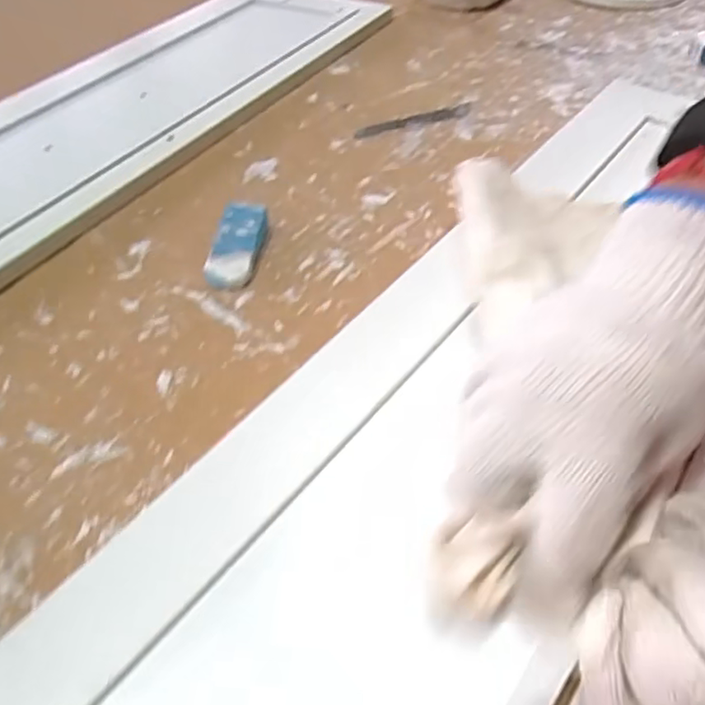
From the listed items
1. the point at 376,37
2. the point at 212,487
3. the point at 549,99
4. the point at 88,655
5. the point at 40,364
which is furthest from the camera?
the point at 376,37

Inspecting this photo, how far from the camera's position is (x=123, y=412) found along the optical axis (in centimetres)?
29.7

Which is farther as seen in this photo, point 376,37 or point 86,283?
point 376,37

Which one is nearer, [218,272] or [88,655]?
[88,655]

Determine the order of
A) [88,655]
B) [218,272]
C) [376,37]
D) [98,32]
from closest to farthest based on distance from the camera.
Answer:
[88,655]
[218,272]
[376,37]
[98,32]

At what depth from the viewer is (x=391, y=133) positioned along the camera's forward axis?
466 millimetres

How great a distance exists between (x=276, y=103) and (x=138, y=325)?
0.25 metres

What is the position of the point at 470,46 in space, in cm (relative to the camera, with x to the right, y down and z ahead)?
(10.4, -26.9, 56.6)

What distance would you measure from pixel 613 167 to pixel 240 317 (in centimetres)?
26.6

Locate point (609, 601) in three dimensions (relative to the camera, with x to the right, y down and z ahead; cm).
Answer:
(7.9, 7.7, 20.0)

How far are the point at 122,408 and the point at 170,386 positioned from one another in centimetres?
2.4

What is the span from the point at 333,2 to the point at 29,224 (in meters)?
0.40

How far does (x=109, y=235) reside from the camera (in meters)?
0.39

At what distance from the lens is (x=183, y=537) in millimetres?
236

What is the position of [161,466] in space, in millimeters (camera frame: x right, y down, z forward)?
(-82, 49, 276)

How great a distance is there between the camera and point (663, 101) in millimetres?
454

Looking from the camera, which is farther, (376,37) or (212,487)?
(376,37)

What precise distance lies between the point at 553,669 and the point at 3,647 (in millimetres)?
178

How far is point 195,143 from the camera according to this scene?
17.79 inches

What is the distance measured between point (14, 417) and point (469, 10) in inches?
22.00

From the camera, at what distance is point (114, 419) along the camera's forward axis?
29.4cm

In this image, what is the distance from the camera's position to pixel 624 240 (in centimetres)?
23.5

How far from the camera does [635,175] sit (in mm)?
422
